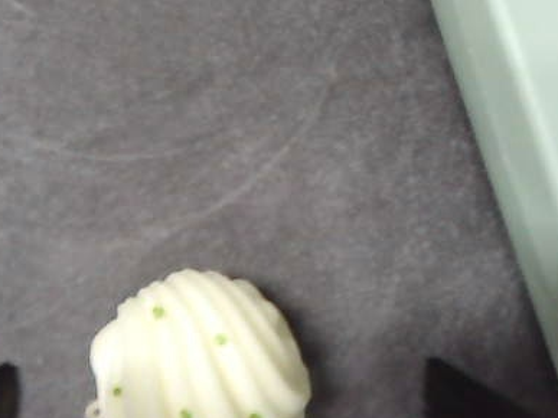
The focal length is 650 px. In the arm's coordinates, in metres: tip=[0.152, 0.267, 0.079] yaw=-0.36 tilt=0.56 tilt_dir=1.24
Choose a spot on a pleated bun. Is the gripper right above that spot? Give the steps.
Pleated bun: at (202, 391)
Going straight down, the gripper lands at: (226, 376)
Offset right in the image: about -0.006 m
Offset up in the image: about -0.003 m
Image right, in the arm's axes = (cos(yaw), sin(yaw)) = (cos(-0.36), sin(-0.36)) = (0.936, -0.352)
Image up, in the arm's axes = (-sin(yaw), cos(yaw)) = (0.352, 0.936)
Move = offset right * image right + offset up * image up = -0.006 * (0.936, -0.352) + (-0.003) * (0.352, 0.936) = (-0.007, -0.001) m
Goal = tip + move = (0.152, 0.267) + (-0.007, -0.001) = (0.145, 0.266) m
Distance to move = sqrt((-0.007)^2 + (-0.001)^2) = 0.007 m
Lined up (within 0.02 m)? 0.007 < 0.02, so yes
